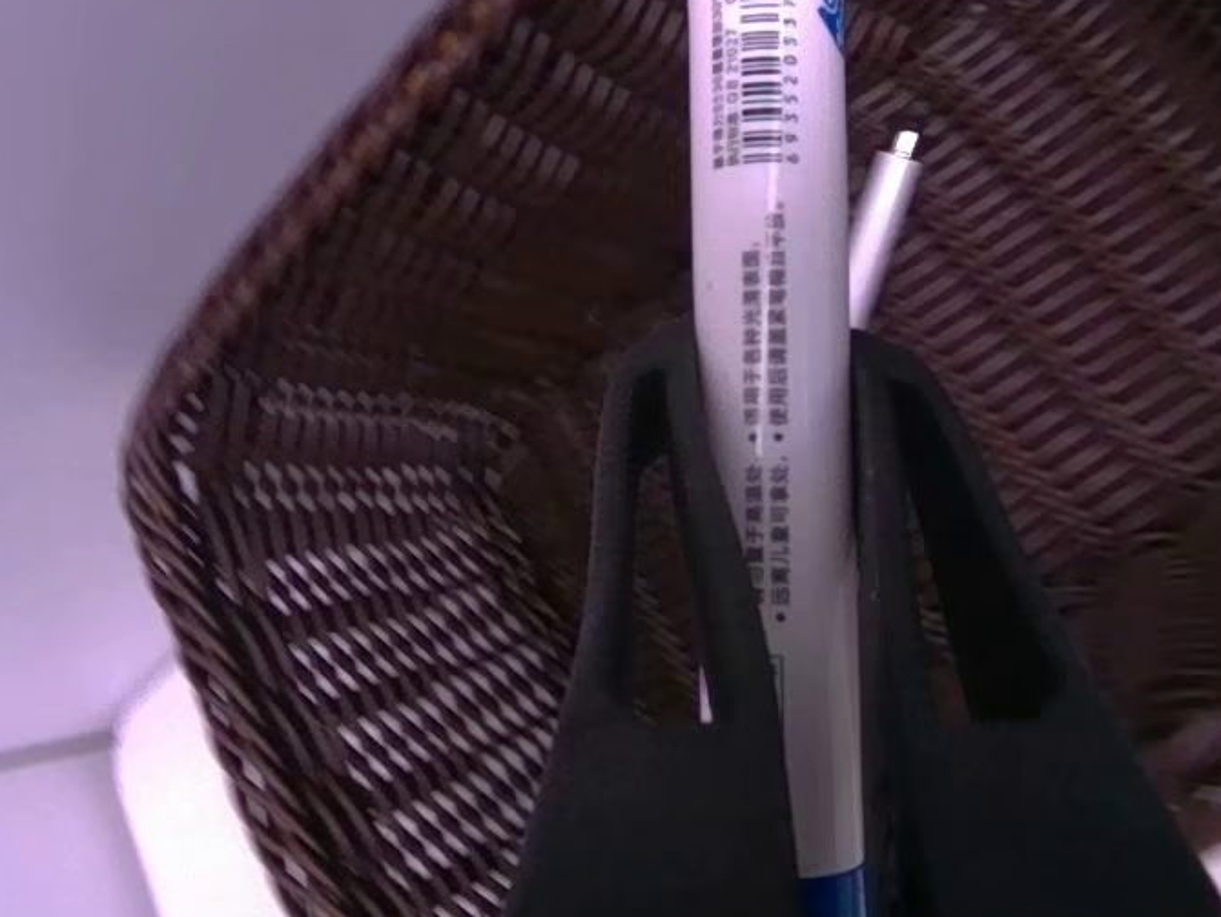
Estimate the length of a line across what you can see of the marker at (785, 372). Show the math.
Real span: about 1.4 cm
Edges: (703, 375), (850, 371)
Span in pixels = sqrt((850 - 703)^2 + (375 - 371)^2) = 147 px
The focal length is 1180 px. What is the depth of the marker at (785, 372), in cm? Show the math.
Distance from the camera = focal length * real span / span in pixels = 1180 * 1.4 / 147 = 11.2 cm
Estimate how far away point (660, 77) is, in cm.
25.9
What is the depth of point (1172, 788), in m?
0.161
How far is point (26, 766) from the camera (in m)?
0.461
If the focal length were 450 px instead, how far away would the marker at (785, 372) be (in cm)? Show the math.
Distance from the camera = focal length * real span / span in pixels = 450 * 1.4 / 147 = 4.3 cm
